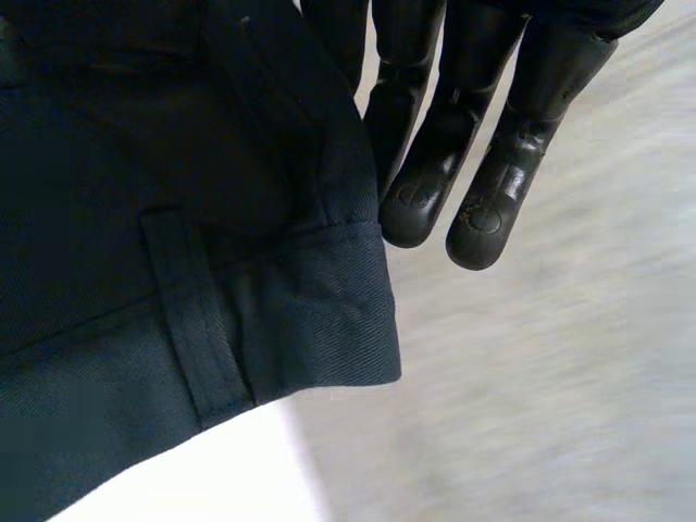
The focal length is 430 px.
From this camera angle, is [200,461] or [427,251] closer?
[200,461]

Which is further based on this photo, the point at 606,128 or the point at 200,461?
the point at 606,128

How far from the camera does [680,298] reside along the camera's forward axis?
0.492 metres

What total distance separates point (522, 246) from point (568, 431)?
0.743 ft

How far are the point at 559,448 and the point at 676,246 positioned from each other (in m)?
0.275

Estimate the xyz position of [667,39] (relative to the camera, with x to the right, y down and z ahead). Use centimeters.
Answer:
(39.5, -26.7, 52.0)

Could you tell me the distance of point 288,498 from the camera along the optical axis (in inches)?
21.64

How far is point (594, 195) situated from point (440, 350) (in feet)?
0.884

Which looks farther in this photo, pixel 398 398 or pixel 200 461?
pixel 398 398

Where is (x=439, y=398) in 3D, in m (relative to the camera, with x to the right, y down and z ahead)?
(0.121, 0.178, 0.540)

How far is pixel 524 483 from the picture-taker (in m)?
0.509

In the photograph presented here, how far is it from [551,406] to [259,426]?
0.365 meters

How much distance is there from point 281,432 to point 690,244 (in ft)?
1.826

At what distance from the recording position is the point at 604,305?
0.509 m

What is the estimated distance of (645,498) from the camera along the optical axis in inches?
18.95

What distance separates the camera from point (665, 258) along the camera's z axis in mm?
499

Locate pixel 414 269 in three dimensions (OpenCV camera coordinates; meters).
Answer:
(0.092, 0.015, 0.563)

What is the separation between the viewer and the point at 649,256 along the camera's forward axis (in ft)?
1.649

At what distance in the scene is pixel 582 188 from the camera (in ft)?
1.726

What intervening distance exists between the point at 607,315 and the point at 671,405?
0.386 ft

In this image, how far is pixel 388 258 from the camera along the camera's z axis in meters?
0.570
